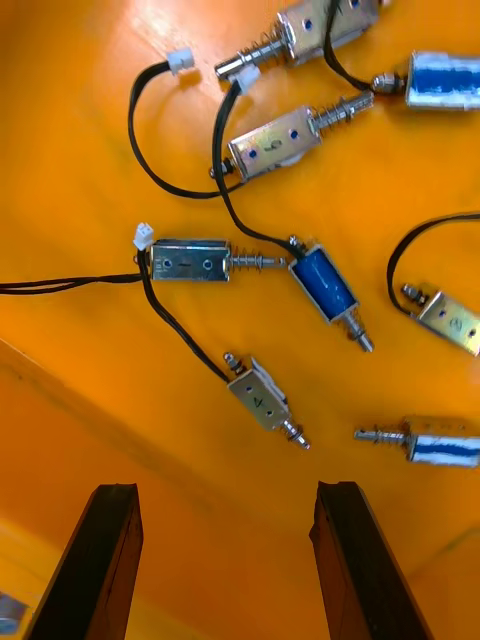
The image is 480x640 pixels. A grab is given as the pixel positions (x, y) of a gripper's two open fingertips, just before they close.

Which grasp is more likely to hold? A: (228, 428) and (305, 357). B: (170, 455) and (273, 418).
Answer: A

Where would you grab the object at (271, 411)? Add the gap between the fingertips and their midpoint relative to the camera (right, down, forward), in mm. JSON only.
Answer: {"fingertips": [[221, 403], [286, 359]], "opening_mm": 37, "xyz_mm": [10, 32, 176]}

